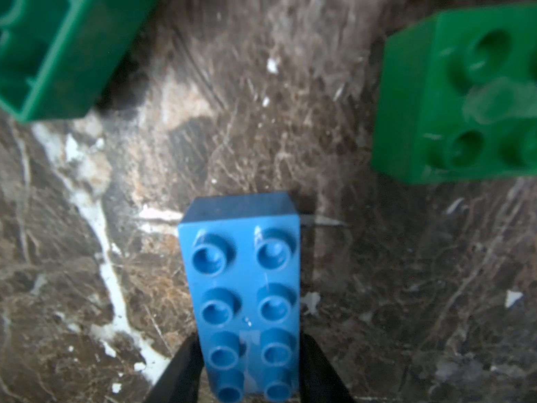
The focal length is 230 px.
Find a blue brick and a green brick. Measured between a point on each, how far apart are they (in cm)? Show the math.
Blue brick: at (239, 234), depth ≈ 6.1 cm
Green brick: at (28, 52), depth ≈ 5.1 cm
Difference across the image ≈ 6.0 cm
Depth difference = 6.1 - 5.1 = 1.0 cm
Straight-line distance = sqrt(difference across the image^2 + depth difference^2) = sqrt(6.0^2 + 1.0^2) = 6.1 cm
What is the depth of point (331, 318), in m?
0.095
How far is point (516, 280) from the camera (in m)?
0.088
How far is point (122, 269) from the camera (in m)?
0.087
